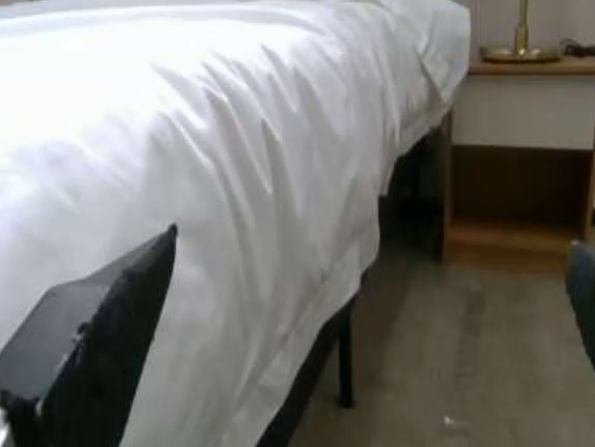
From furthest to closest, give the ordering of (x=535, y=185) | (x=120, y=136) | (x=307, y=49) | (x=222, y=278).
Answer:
(x=535, y=185) > (x=307, y=49) > (x=222, y=278) > (x=120, y=136)

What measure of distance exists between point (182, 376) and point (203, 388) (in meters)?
0.03

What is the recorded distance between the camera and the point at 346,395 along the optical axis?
1004 mm

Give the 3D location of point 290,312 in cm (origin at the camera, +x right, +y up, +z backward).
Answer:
(-0.6, -6.3, -47.5)

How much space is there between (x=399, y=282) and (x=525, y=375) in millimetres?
454

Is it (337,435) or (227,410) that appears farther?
(337,435)

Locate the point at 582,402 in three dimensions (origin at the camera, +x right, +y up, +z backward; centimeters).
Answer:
(56.7, -26.8, -96.0)

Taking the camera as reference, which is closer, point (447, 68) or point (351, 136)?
point (351, 136)

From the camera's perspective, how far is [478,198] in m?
1.71

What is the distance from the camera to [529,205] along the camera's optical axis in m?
1.64

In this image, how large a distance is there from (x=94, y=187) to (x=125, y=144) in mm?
31

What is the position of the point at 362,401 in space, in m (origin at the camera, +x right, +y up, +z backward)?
(0.132, -0.273, -1.015)

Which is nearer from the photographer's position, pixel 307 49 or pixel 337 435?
pixel 307 49

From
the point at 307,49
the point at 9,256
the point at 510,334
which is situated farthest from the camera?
the point at 510,334

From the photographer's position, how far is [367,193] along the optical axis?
64.0cm

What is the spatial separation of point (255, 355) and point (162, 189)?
0.519 ft

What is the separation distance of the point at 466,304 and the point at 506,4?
2.721 ft

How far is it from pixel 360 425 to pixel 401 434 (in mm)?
80

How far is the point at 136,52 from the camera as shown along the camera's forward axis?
1.169ft

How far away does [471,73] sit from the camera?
1.38 metres

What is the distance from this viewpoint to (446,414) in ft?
3.17

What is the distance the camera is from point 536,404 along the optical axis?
964mm

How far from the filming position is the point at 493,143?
139.0 centimetres
